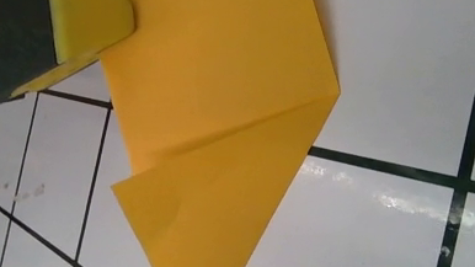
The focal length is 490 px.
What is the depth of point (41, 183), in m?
0.347
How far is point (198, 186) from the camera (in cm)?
20.7
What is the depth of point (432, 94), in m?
0.161
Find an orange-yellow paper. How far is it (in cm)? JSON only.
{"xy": [224, 86], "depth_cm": 20.4}
